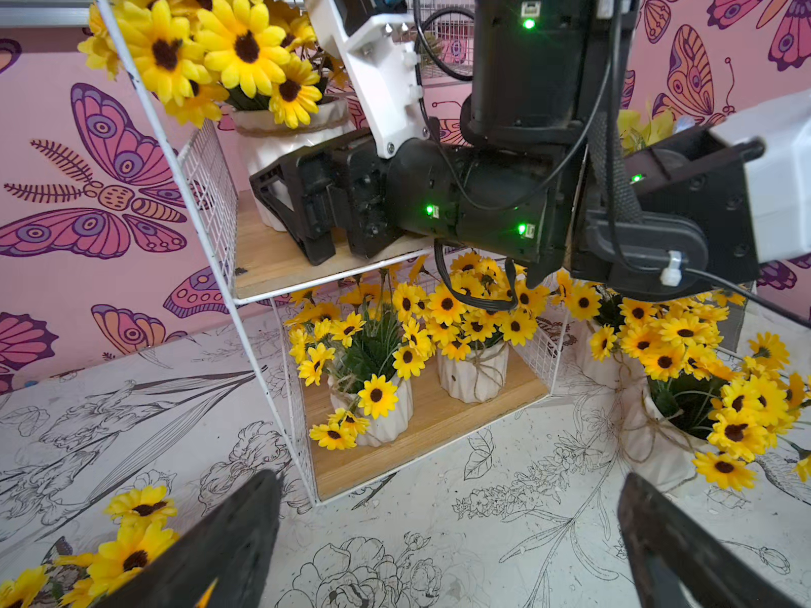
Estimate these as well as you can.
the sunflower pot at (471, 378) less than 60 cm from the end effector fingertips yes
